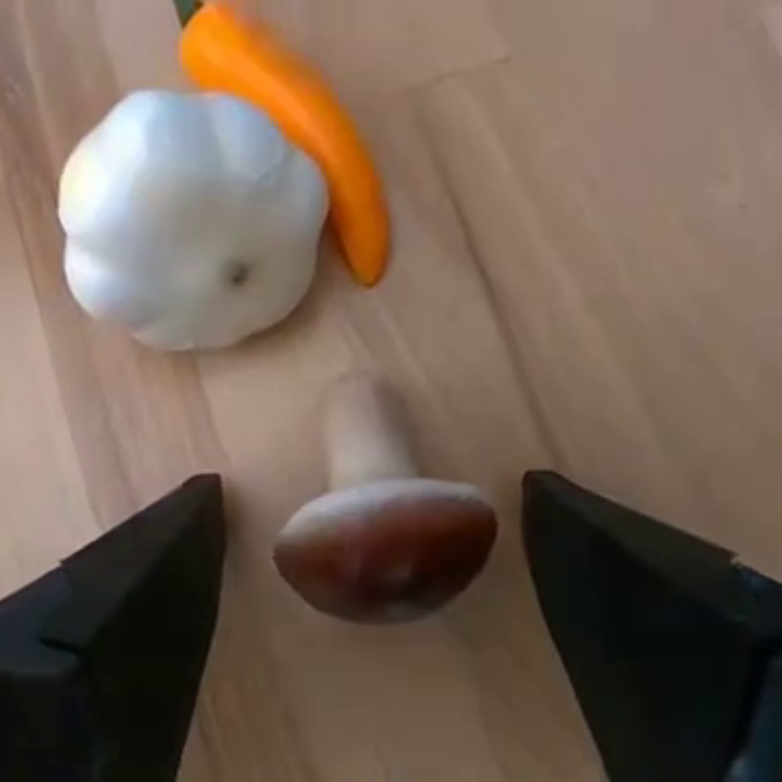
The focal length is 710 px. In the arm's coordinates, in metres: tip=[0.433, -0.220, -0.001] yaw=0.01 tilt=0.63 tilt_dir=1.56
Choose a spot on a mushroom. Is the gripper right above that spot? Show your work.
Mushroom: pixel (383, 511)
Going straight down, the gripper lands at: (374, 520)
Offset right in the image ~ -0.002 m
Offset up in the image ~ -0.002 m
Image right, in the arm's axes = (cos(yaw), sin(yaw)) = (cos(0.01), sin(0.01)) = (1.000, 0.010)
Image up, in the arm's axes = (-sin(yaw), cos(yaw)) = (-0.010, 1.000)
Move = offset right * image right + offset up * image up = -0.002 * (1.000, 0.010) + (-0.002) * (-0.010, 1.000) = (-0.002, -0.002) m
Target = tip + move = (0.433, -0.220) + (-0.002, -0.002) = (0.431, -0.222) m
Distance to move = sqrt((-0.002)**2 + (-0.002)**2) = 0.003 m
Lined up (within 0.02 m)? 0.003 < 0.02, so yes
